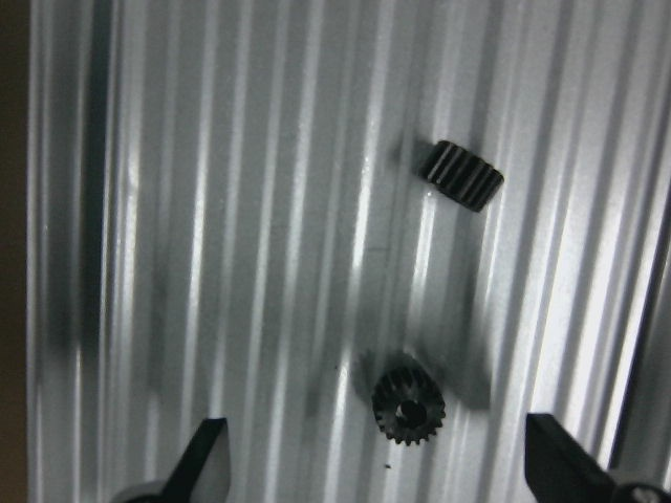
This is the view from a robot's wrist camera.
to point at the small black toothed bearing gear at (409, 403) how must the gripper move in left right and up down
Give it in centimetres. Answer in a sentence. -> The in-plane displacement between the gripper axis and the small black toothed bearing gear at (409, 403) amounts to 1.0 centimetres right and 1.2 centimetres up.
